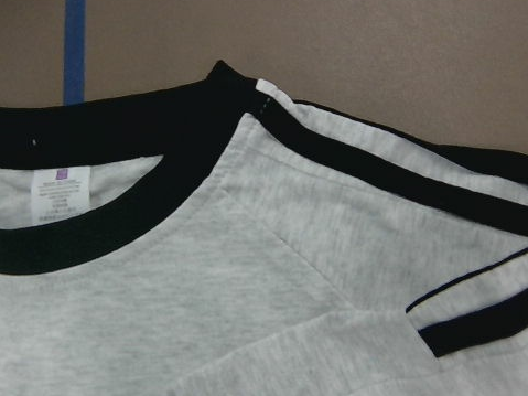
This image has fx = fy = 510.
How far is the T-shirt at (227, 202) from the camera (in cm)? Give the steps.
Physical size ≈ 11.8 cm
Endpoints: (227, 67), (227, 355)
Size in pixels = 355 - 67 = 288 px
Distance from the camera = focal length · physical size / size in pixels = 510 · 11.8 / 288 = 20.9 cm
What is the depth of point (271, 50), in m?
0.231
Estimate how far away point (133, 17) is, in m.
0.242
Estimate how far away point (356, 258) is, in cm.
20.0
